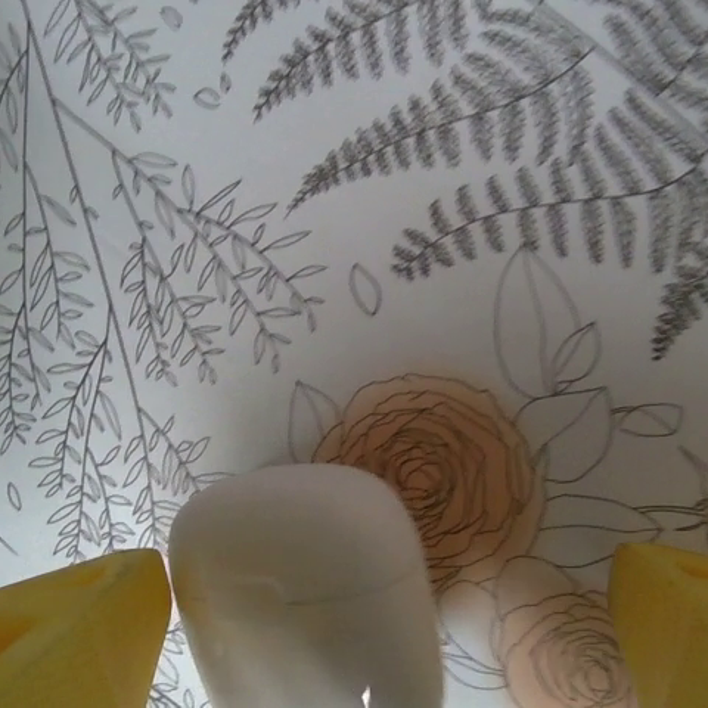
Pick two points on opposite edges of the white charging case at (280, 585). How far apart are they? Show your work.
Real size ≈ 4.2 cm
Edge pixels: (173, 585), (429, 585)
Apparent size = 429 − 173 = 256 px
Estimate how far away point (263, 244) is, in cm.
10.6
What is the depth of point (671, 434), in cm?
9.5
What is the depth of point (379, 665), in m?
0.09
